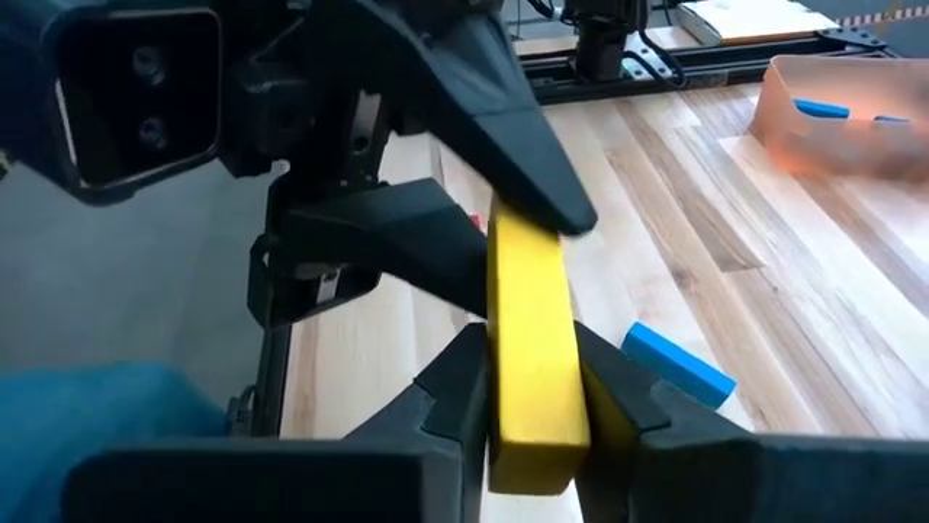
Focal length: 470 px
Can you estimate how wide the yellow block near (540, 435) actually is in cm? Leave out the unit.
1.6

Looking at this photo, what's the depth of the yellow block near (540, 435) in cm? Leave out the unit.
7.5

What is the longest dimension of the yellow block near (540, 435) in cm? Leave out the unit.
5.4

